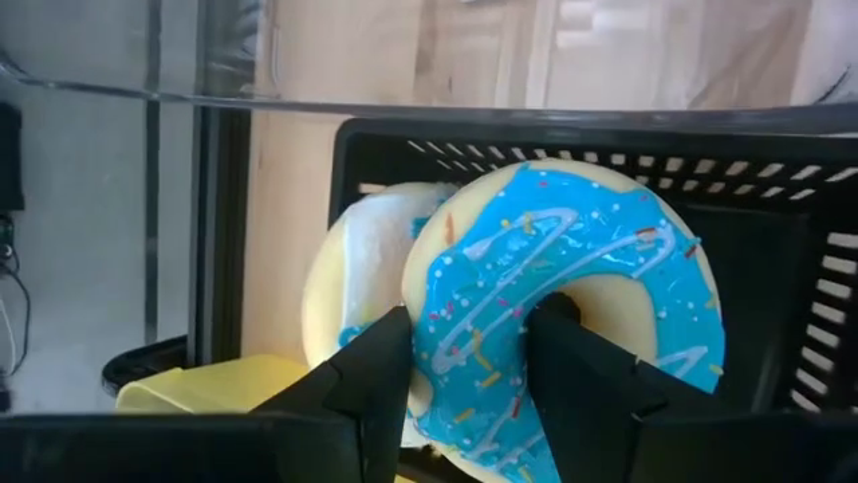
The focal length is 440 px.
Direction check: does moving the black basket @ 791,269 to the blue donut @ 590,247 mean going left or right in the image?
left
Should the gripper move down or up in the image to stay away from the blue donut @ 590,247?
down
